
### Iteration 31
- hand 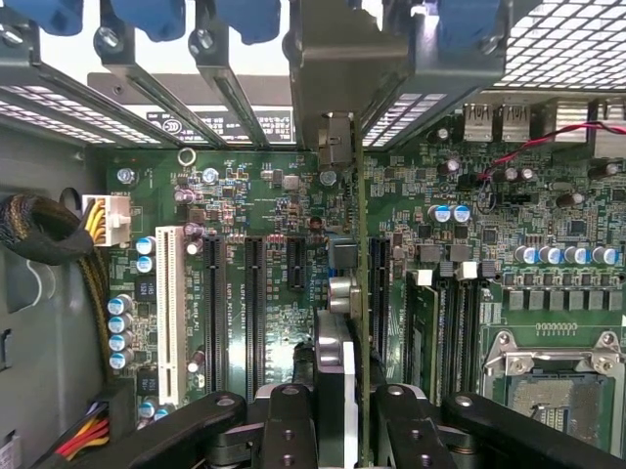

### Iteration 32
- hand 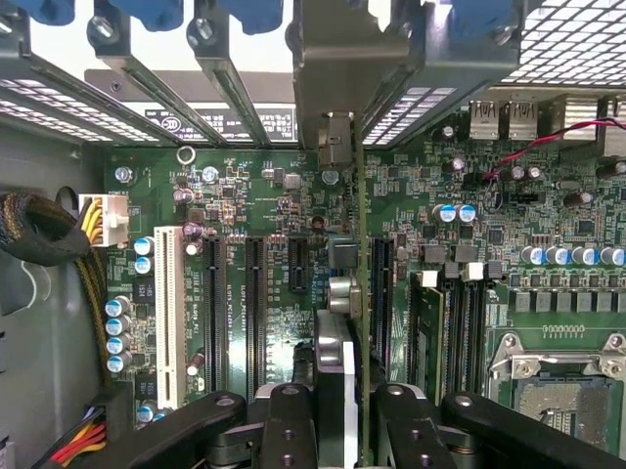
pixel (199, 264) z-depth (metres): 0.187
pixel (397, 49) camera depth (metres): 0.080

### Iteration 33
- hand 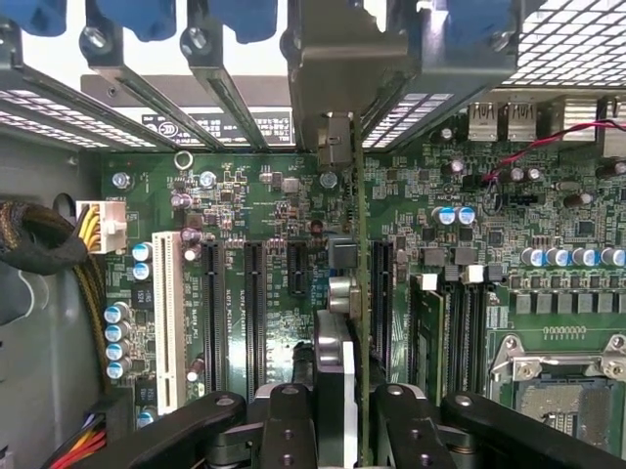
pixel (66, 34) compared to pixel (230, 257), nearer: pixel (66, 34)
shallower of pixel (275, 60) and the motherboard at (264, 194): pixel (275, 60)
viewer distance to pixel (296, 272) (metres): 0.186
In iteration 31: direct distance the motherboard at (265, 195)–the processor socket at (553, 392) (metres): 0.181
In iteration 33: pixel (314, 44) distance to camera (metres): 0.077
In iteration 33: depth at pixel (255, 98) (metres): 0.105
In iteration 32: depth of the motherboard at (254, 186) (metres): 0.187
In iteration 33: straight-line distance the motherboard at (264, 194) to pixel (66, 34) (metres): 0.116
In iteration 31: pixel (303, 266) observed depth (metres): 0.188
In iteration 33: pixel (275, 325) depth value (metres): 0.190
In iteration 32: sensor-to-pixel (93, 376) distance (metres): 0.186
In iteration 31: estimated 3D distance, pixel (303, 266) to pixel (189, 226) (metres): 0.058
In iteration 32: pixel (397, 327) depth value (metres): 0.192
